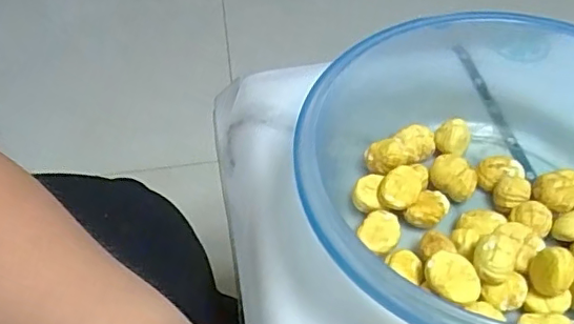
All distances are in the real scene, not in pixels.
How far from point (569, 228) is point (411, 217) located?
0.09 m

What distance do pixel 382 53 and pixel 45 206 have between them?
0.29 m

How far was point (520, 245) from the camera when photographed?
32.3cm

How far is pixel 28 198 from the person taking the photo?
0.28 meters

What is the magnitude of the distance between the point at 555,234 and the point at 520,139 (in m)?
0.09

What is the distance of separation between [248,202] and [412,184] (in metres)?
0.12

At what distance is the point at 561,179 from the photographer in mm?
339

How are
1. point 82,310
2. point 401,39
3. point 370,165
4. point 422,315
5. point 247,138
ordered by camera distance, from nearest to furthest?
point 82,310 → point 422,315 → point 370,165 → point 247,138 → point 401,39

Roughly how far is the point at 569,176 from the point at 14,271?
0.30 meters

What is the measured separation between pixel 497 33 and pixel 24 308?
1.275 ft

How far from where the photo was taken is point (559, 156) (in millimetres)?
388

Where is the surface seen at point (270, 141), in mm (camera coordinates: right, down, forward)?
(-11, -14, 409)

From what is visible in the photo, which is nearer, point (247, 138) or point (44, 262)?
point (44, 262)

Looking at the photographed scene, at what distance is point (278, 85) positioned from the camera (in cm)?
44.6

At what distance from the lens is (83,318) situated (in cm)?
21.4

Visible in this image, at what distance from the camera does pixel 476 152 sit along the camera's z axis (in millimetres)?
401

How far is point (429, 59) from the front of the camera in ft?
1.52

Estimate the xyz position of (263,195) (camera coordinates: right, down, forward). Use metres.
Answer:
(-0.016, 0.022, 0.393)

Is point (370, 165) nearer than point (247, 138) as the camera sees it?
Yes

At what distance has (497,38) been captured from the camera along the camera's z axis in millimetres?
457

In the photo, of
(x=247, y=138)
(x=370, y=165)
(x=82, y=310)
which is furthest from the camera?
(x=247, y=138)

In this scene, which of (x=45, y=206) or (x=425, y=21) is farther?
(x=425, y=21)

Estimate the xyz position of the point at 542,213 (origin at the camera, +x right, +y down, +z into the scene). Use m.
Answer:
(0.145, 0.029, 0.333)
